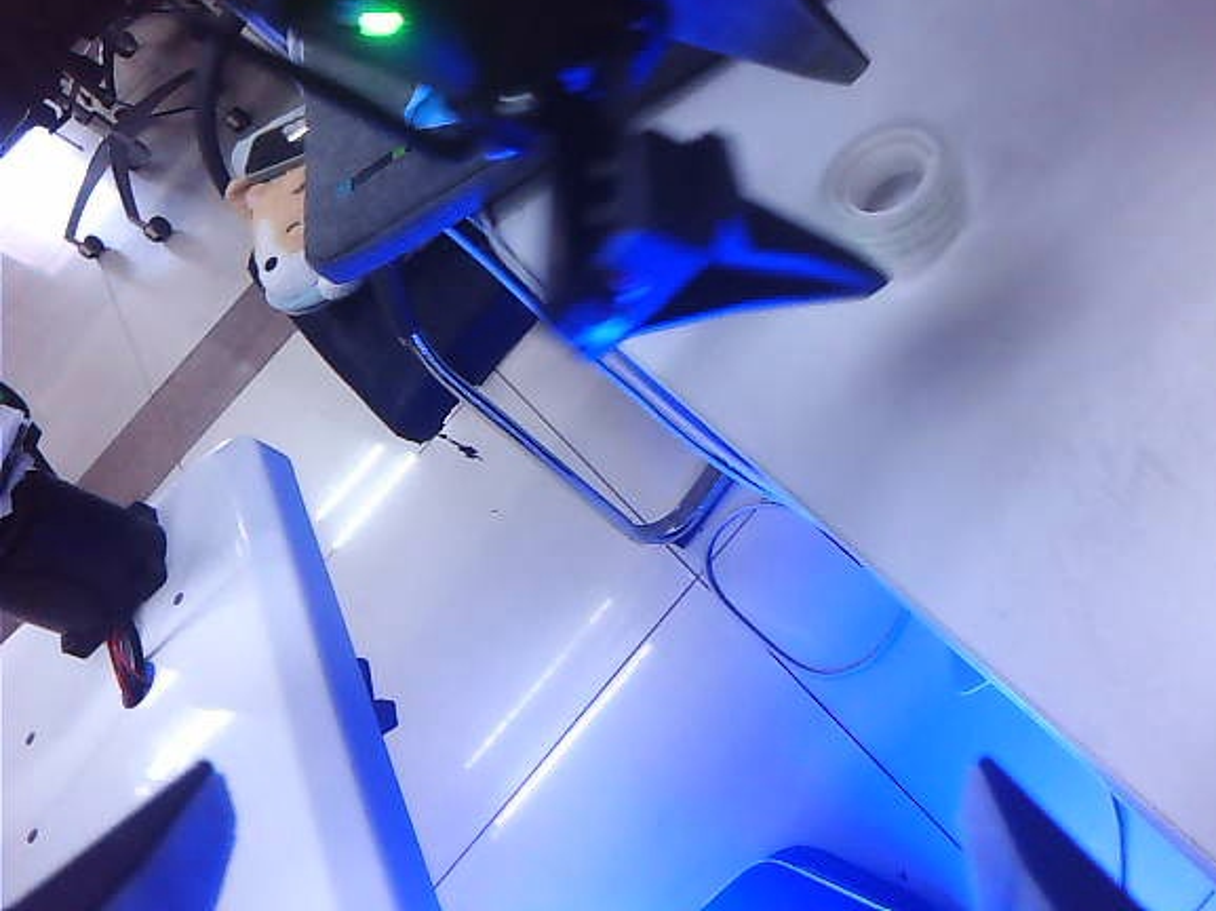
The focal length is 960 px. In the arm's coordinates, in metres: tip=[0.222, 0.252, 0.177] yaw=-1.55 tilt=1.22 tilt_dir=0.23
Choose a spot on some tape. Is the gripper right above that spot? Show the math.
Tape: pixel (890, 186)
Going straight down, the gripper lands: below the picture
Error right in the picture ≈ 0.001 m
Error up in the picture ≈ 0.227 m
Picture right, in the arm's axes = (cos(yaw), sin(yaw)) = (cos(-1.55), sin(-1.55)) = (0.021, -1.000)
Picture up, in the arm's axes = (-sin(yaw), cos(yaw)) = (1.000, 0.021)
Move = error right × picture right + error up × picture up = 0.001 × (0.021, -1.000) + 0.227 × (1.000, 0.021) = (0.227, 0.004) m
New position = tip + move = (0.222, 0.252) + (0.227, 0.004) = (0.449, 0.256) m
Distance to move = √(0.227² + 0.004²) = 0.227 m
Lined up (within 0.02 m)? 0.227 ≥ 0.02, so no
